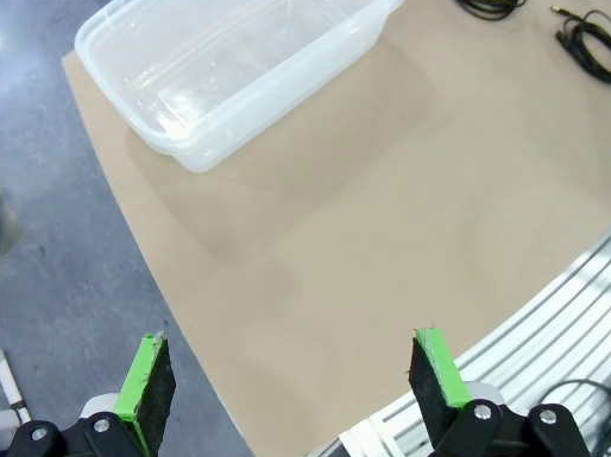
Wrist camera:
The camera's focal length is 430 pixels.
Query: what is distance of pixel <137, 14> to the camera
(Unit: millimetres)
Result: 423 millimetres or so.
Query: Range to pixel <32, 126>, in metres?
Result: It's roughly 1.511 metres from the lens.
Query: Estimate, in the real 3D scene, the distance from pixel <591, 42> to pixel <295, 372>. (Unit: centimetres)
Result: Just about 65.8 centimetres.
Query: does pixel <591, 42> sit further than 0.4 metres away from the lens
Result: Yes
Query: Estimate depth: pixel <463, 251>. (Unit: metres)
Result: Close to 0.444 metres.
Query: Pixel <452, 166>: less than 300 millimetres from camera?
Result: No
